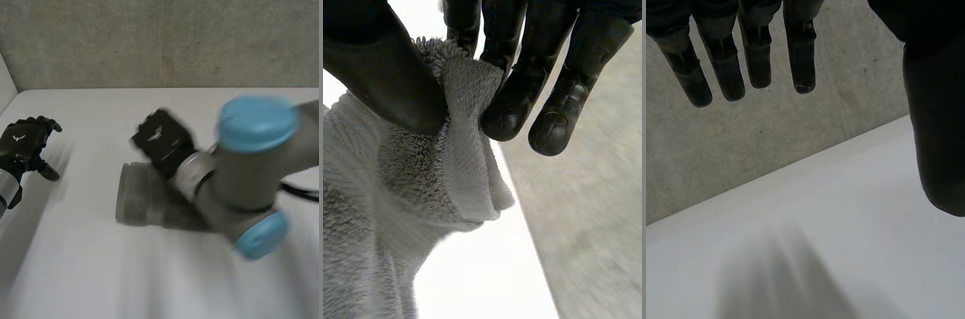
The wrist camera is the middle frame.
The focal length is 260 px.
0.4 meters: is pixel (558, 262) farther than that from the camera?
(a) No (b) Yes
b
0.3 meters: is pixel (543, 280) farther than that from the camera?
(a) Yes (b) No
a
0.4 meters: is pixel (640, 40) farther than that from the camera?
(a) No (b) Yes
b
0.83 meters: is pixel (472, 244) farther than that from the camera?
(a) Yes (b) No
b
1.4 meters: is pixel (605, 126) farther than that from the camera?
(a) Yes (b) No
b
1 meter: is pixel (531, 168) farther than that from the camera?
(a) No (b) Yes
a
